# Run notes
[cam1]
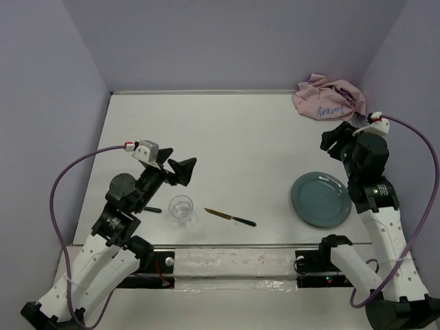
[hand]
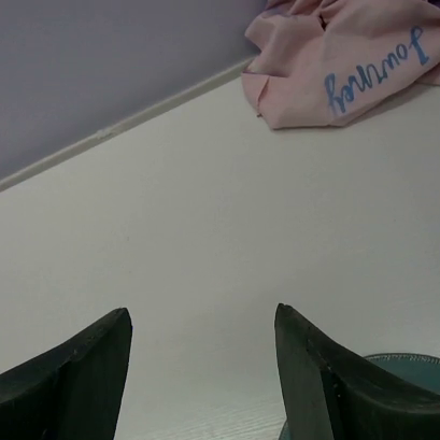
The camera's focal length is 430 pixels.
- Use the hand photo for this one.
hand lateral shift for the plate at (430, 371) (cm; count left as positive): -18.5
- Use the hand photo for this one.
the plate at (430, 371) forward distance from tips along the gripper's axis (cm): 7.4
